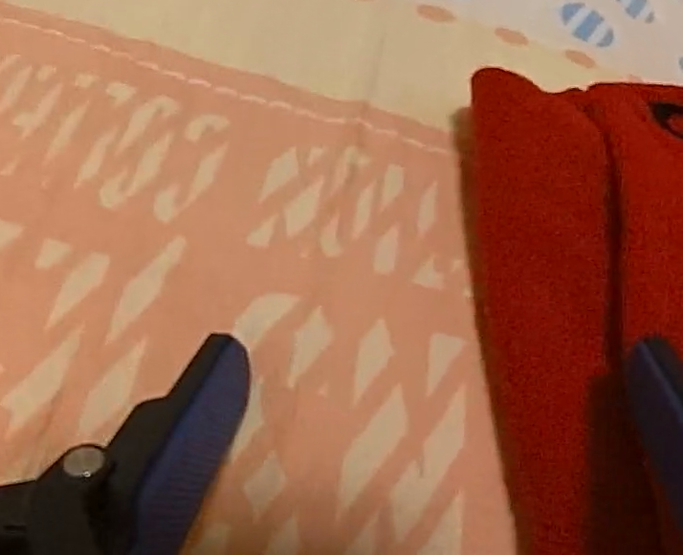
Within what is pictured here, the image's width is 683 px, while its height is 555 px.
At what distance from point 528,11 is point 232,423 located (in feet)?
0.712

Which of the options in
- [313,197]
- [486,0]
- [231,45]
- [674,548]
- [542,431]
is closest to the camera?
[674,548]

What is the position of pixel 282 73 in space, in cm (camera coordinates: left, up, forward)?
(2.0, 6.4, 17.8)

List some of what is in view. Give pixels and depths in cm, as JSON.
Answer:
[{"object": "bed cover", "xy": [65, 157], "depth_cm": 14.4}]

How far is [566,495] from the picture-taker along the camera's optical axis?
0.116 metres

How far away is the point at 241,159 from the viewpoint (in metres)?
0.157

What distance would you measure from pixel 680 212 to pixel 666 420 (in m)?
0.074

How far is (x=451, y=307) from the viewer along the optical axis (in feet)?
0.483

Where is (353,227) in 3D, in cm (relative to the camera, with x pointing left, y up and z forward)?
(-0.3, 1.3, 15.4)

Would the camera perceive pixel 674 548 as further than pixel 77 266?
No

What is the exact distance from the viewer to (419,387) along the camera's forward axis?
133 mm

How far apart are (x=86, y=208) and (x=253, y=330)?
0.053 metres

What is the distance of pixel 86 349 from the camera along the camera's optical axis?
0.122 m

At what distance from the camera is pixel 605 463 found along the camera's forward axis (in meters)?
0.116

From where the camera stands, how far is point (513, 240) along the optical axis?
0.148 metres

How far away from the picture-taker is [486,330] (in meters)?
0.146

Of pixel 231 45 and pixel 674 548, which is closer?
pixel 674 548

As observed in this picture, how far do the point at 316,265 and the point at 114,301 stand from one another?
0.050m
